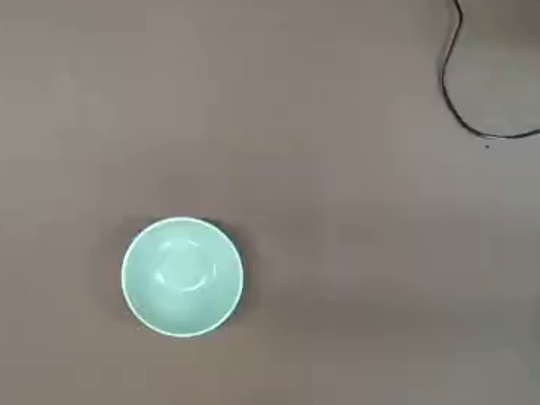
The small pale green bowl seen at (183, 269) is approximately 5 in in width.
